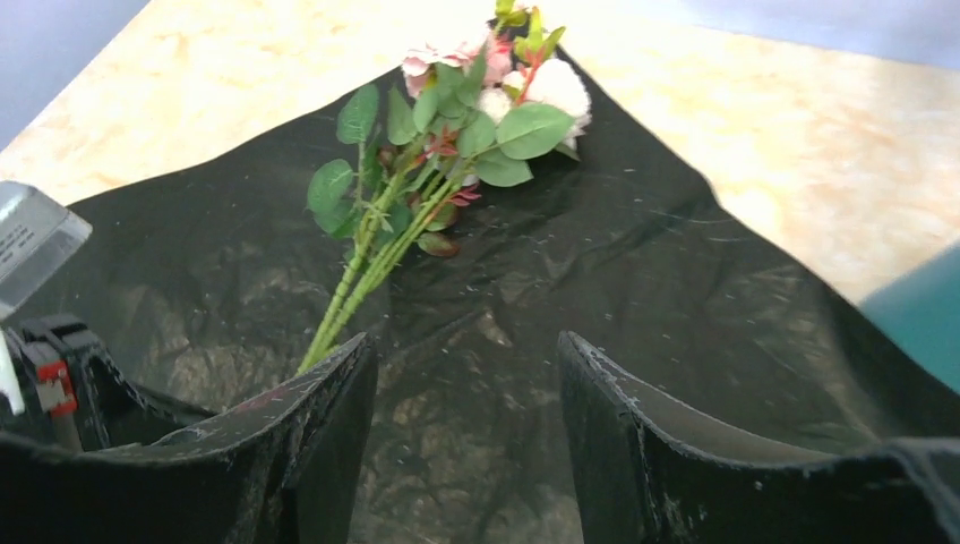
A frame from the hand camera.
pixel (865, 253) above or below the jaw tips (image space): Above.
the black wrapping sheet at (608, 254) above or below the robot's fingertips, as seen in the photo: Above.
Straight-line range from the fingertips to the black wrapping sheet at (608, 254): 22.1 cm.
